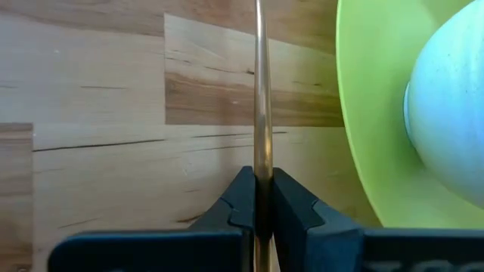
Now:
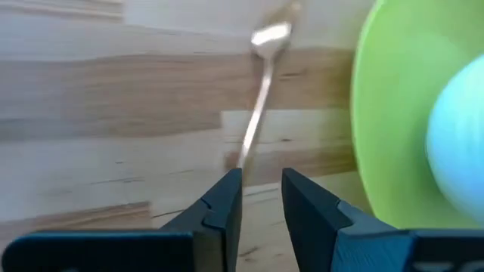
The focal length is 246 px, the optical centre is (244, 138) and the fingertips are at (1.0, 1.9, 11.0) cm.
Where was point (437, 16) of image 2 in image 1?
out of view
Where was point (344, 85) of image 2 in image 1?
[326, 23]
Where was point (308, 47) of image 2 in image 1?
out of view
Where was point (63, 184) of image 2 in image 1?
out of view
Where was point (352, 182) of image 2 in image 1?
[332, 140]
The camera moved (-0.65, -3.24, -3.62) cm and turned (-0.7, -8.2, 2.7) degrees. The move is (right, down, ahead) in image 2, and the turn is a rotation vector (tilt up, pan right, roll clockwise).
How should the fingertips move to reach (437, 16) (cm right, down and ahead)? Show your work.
Same point in image 1: out of view, so can't triangulate
Estimated depth ≈ 19.4 cm
Right of the camera ≈ 15.5 cm
Down from the camera ≈ -9.8 cm
From the fingertips = (right, down, depth) - fingertips = (15.5, -9.8, 19.4) - (1.0, 1.9, 11.0) = (14.5, -11.7, 8.4) cm
Between the fingers? no
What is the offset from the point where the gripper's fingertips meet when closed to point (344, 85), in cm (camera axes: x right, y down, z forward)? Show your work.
Same point in image 1: (326, 23)
Lens distortion: small
With the camera's turn undone = (326, 23) rotated by (0.7, 8.2, -2.7) degrees = (362, 7)
Shift in y = 7 - 85 = -78 px
Pixels from centre = 7 - 138 = -131 px
Depth = (focal length · move down - pixels from centre · move ahead) / shift = (246 · (-3.24) - (-131) · (-3.62)) / (-78) = (-797.04 - 474.22) / (-78) = -1271.26 / (-78) = 16.3 cm
Right of the camera = (x - centre x) · depth / focal length = (344 - 244) · 16.3 / 246 = 6.6 cm
Down from the camera = (y - centre y) · depth / focal length = (85 - 138) · 16.3 / 246 = -3.5 cm
From the fingertips = (right, down, depth) - fingertips = (6.6, -3.5, 16.3) - (1.0, 1.9, 11.0) = (5.6, -5.4, 5.3) cm
Between the fingers? no
